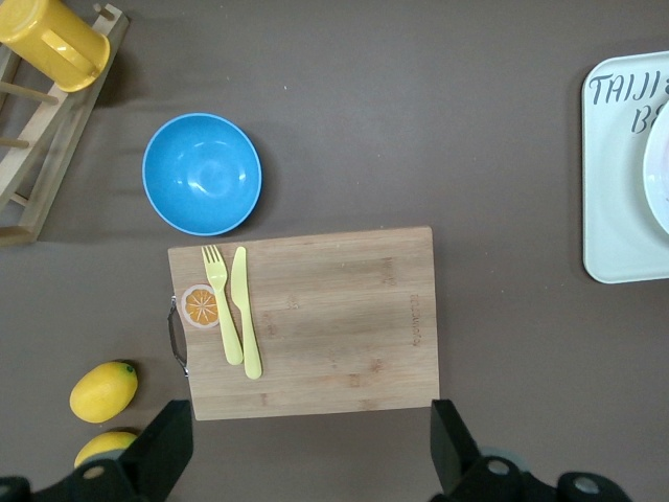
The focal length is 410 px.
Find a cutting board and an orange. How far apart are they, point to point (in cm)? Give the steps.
Cutting board: pixel (342, 302), depth ≈ 51.0 cm
Orange: pixel (199, 307), depth ≈ 51.3 cm
Offset across the image ≈ 18.2 cm
Depth offset = 51.3 - 51.0 = 0.3 cm
Total distance = sqrt(offset across the image^2 + depth offset^2) = sqrt(18.2^2 + 0.3^2) = 18.2 cm
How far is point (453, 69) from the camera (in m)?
0.474
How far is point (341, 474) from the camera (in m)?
0.564
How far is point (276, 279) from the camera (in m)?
0.508
